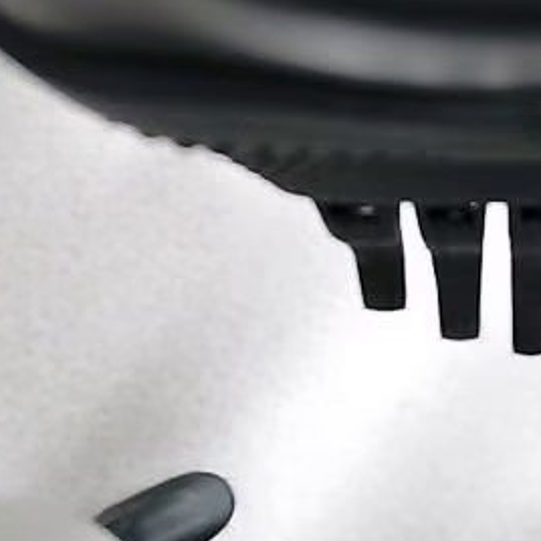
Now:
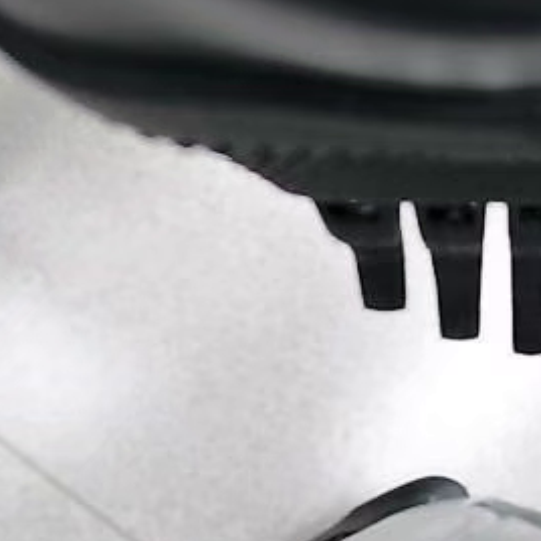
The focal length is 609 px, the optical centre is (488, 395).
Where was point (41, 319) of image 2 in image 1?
out of view
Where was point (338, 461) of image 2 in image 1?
[46, 480]
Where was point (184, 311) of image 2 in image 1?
out of view
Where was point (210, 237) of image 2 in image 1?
out of view
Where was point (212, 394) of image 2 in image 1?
out of view
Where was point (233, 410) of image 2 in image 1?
out of view
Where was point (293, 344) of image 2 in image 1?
out of view
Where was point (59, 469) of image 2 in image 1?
out of view
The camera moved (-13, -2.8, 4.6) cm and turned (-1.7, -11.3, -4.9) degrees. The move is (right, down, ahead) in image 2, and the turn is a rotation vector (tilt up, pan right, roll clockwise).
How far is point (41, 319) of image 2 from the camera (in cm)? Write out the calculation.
Same point in image 1: out of view, so can't triangulate
Depth ≈ 46.3 cm
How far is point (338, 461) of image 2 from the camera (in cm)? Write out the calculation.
Same point in image 1: (46, 480)
Lens distortion: small
With the camera's turn undone = (46, 480) rotated by (1.7, 11.3, 4.9) degrees = (205, 424)
Shift in x = 205 - 338 = -133 px
Pixels from centre = 205 - 488 = -283 px
Depth = (focal length · move right - pixels from centre · move ahead) / shift = (609 · (-13) - (-283) · 4.6) / (-133) = (-7917 - (-1301.8)) / (-133) = -6615.2 / (-133) = 49.7 cm
